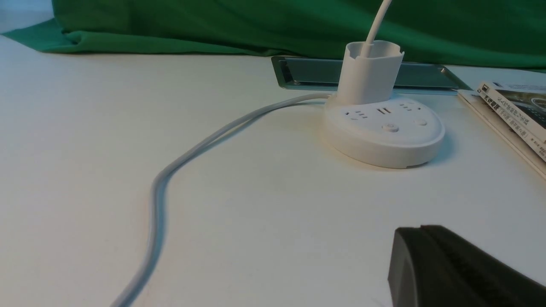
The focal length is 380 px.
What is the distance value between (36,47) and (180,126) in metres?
0.297

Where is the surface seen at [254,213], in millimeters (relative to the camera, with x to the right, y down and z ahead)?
(-17, 47, 324)

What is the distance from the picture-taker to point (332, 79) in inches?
21.96

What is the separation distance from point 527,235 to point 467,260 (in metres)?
0.292

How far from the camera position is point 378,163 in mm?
392

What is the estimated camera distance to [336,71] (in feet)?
1.911

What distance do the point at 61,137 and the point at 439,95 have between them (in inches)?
18.94

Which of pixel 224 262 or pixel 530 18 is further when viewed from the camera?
pixel 530 18

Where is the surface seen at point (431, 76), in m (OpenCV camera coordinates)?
(0.243, -0.126, 0.599)

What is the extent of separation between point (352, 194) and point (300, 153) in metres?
0.074

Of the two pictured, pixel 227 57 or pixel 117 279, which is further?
pixel 227 57

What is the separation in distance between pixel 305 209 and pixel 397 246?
221mm

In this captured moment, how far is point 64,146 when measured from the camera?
1.230ft

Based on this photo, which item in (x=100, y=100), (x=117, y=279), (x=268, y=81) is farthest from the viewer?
(x=268, y=81)

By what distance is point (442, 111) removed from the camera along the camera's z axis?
1.684ft

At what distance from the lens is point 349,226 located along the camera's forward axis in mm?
322

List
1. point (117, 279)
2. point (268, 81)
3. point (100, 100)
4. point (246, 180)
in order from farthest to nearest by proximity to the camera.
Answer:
point (268, 81)
point (100, 100)
point (246, 180)
point (117, 279)

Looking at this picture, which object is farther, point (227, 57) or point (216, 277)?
point (227, 57)

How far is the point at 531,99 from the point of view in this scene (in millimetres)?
472

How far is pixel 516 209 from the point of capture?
0.361m

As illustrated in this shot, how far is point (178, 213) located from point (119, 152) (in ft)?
0.348

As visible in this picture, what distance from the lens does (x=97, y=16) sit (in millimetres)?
568

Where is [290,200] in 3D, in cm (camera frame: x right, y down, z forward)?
(1.4, 3.8, 34.1)
